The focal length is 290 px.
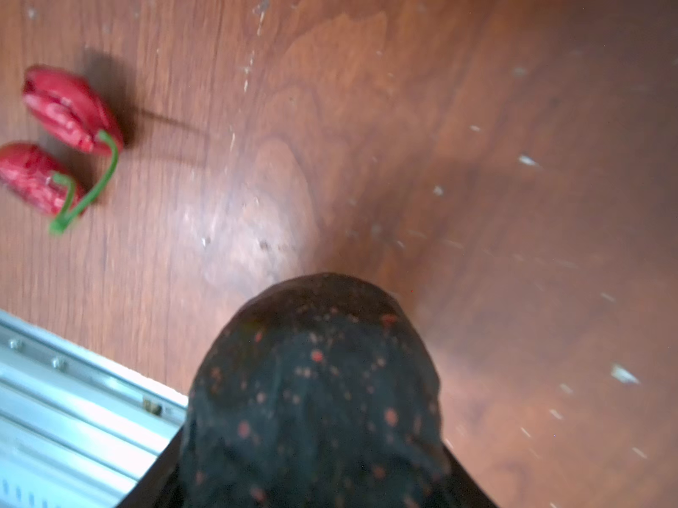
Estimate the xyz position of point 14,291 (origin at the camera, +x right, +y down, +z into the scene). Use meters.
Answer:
(-0.169, 0.019, 0.130)

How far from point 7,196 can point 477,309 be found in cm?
21.0

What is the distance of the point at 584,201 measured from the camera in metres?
0.104

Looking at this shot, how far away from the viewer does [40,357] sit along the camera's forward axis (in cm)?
14.8

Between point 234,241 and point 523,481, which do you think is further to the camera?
point 523,481

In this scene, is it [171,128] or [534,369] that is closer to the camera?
[171,128]

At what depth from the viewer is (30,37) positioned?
0.095 metres

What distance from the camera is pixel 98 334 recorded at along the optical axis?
0.443 ft

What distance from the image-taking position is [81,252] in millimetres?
121

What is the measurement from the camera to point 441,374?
0.129 m

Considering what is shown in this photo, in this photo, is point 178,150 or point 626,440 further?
point 626,440

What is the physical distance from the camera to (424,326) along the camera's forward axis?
122 mm

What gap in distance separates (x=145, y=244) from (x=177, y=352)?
53 mm

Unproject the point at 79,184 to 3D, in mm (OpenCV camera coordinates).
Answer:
(-106, -26, 105)

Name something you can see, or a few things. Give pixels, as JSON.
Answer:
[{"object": "dark avocado", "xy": [316, 386]}]

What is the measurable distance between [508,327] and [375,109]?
9.3cm

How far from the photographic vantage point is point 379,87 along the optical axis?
95 millimetres

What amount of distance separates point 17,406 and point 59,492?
6.7 centimetres
